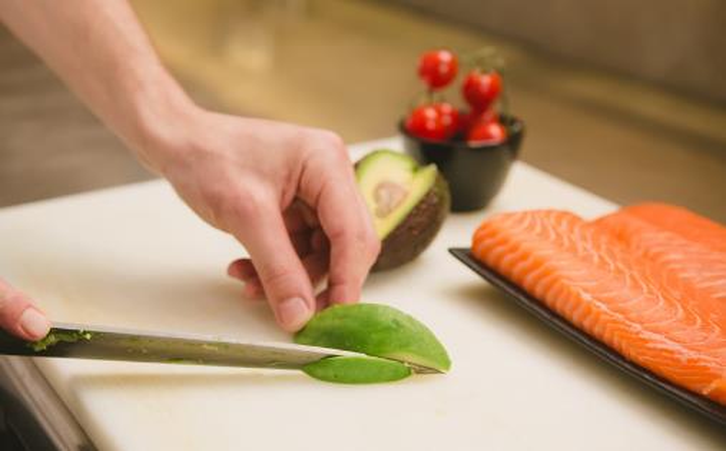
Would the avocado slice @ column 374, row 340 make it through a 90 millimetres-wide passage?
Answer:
yes
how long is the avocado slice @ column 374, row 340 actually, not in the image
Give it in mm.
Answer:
about 86 millimetres
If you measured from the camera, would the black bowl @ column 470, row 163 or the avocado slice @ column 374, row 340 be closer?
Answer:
the avocado slice
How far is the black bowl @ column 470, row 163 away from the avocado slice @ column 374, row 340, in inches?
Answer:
about 10.2 inches
